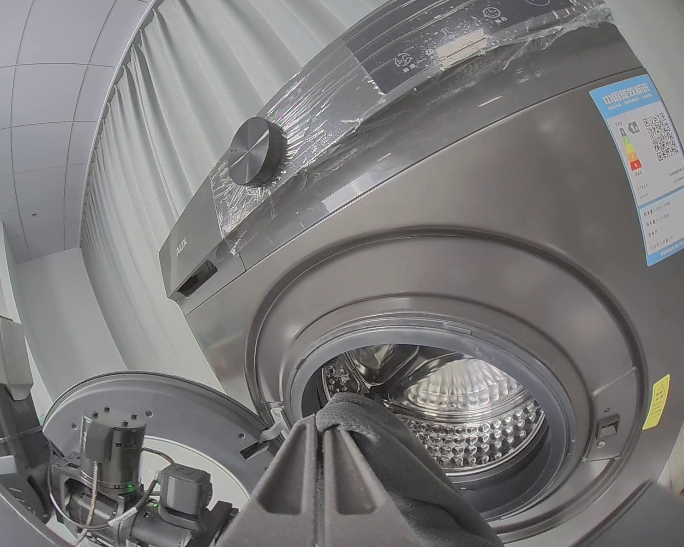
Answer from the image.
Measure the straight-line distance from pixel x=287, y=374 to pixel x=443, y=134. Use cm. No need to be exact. 28
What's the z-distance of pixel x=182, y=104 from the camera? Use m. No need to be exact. 0.89
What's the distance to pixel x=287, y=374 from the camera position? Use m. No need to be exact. 0.27
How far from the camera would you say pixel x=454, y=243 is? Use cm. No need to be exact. 16
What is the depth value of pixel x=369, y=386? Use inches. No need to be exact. 24
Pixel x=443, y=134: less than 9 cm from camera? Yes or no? No
